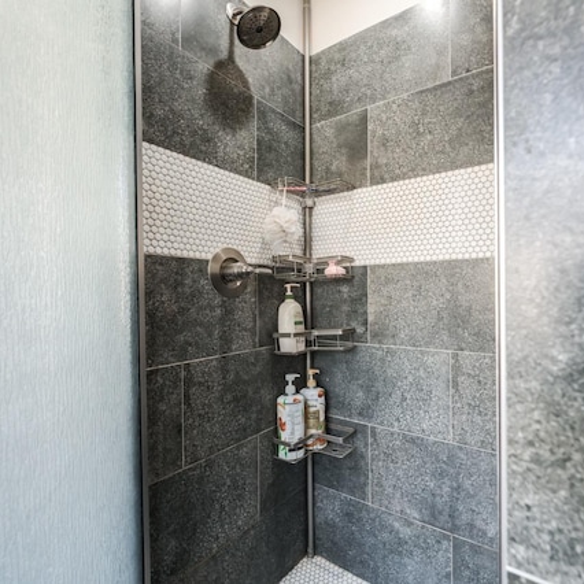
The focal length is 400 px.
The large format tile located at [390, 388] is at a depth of 125.1 centimetres.
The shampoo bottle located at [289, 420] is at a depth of 125.6 centimetres.
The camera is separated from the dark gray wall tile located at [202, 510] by 105.1 centimetres.
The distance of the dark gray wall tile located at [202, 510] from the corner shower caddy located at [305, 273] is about 75.2 centimetres.
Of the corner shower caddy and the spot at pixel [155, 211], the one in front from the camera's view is the spot at pixel [155, 211].
